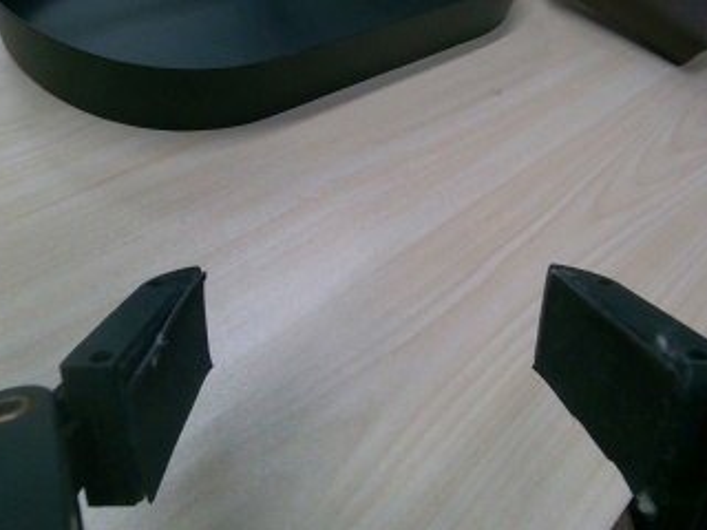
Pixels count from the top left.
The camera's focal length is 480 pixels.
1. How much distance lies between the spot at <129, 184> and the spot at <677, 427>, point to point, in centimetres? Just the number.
17.0
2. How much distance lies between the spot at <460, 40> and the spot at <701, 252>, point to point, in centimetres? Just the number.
15.6
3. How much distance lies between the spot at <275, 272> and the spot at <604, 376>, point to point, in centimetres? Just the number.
11.0
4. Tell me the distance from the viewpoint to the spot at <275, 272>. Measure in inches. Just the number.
6.5
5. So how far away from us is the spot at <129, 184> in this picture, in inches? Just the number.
6.7
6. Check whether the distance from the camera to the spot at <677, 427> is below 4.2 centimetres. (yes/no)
no
